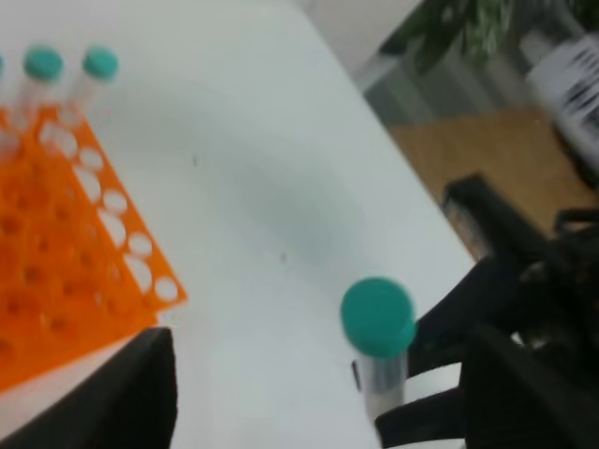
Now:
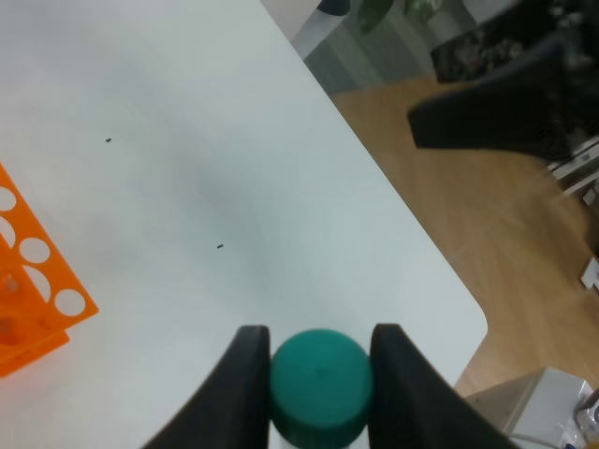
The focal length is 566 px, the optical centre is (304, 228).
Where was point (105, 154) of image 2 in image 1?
[192, 170]
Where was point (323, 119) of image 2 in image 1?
[380, 151]
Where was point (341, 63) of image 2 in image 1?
[395, 100]
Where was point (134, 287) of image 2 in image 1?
[210, 285]
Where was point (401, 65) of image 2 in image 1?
[455, 106]
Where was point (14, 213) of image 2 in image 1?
[126, 211]
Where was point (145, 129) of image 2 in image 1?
[226, 150]
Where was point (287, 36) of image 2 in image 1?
[348, 73]
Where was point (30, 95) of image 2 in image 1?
[135, 116]
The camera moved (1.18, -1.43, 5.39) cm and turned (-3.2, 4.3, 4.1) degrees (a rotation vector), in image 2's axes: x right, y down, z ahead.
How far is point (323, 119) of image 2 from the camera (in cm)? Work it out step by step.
Match in image 1: (380, 151)
Lens distortion: small
With the camera's turn undone = (380, 151) rotated by (3.2, -4.3, -4.1) degrees = (331, 115)
Disparity in x = 331 - 323 = 8 px, too small to triangulate
Estimated depth: about 68.4 cm
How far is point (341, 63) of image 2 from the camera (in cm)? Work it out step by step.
Match in image 1: (395, 100)
Lens distortion: small
With the camera's turn undone = (395, 100) rotated by (3.2, -4.3, -4.1) degrees = (342, 63)
Disparity in x = 342 - 341 = 1 px, too small to triangulate
Estimated depth: about 286.5 cm
